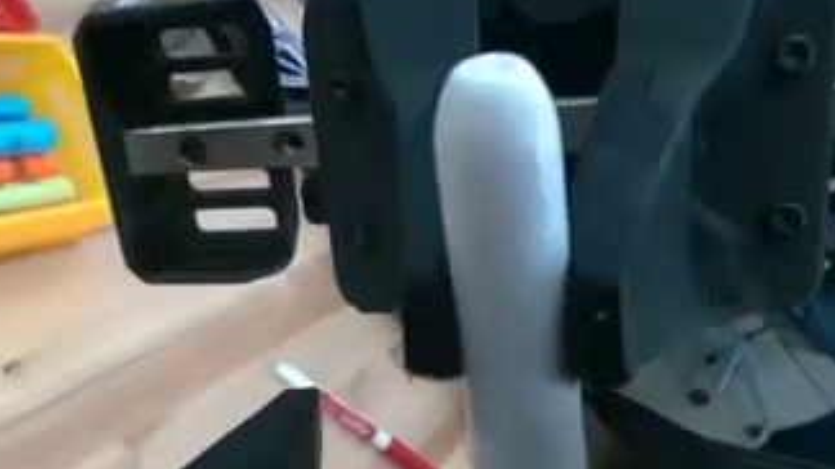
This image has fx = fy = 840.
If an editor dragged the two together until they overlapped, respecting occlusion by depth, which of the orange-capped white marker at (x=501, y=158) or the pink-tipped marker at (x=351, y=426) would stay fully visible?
the orange-capped white marker
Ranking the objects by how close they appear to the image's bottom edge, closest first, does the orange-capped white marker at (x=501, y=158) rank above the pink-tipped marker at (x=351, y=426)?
no
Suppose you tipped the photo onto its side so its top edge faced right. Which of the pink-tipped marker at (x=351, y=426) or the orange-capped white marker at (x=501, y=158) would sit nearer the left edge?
the pink-tipped marker
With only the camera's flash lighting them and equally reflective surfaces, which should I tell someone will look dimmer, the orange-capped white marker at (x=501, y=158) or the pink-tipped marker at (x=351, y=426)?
the pink-tipped marker
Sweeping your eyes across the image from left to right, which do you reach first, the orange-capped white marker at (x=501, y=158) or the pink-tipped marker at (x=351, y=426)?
the pink-tipped marker
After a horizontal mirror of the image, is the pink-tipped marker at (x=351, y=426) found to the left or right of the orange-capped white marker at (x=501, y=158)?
right
